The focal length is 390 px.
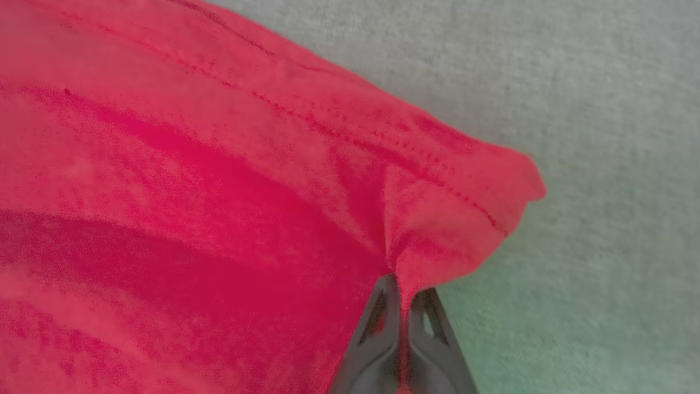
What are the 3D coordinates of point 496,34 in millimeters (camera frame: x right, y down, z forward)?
(48, -54, 129)

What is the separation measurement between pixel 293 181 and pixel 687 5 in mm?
143

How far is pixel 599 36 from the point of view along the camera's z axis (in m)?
0.124

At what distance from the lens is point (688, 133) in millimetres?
110

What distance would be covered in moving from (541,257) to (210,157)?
109 mm

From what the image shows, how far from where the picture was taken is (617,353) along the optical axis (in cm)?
10.0

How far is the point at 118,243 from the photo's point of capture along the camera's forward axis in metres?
0.128

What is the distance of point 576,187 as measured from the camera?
4.47 inches

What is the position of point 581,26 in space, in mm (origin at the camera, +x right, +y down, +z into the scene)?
(76, -57, 125)

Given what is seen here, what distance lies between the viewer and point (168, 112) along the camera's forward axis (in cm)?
13.3

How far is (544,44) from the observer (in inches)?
4.96

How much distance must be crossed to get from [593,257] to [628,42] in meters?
0.072

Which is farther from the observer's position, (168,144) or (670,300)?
(168,144)

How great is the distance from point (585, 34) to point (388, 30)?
65 mm

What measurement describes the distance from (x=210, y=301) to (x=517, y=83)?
11.8 cm

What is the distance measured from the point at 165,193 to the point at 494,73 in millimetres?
113

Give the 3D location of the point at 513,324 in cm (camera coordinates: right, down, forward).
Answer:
(4.9, 3.8, 10.8)

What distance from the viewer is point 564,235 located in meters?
0.111

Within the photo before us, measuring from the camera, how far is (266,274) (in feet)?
0.393
